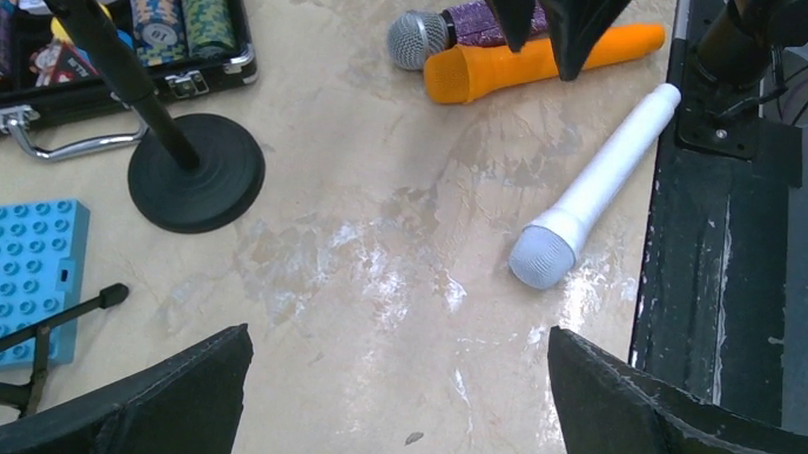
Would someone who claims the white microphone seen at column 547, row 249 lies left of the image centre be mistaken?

yes

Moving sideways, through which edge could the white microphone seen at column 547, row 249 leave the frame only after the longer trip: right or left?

left

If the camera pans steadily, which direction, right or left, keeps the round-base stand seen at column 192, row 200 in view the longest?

left

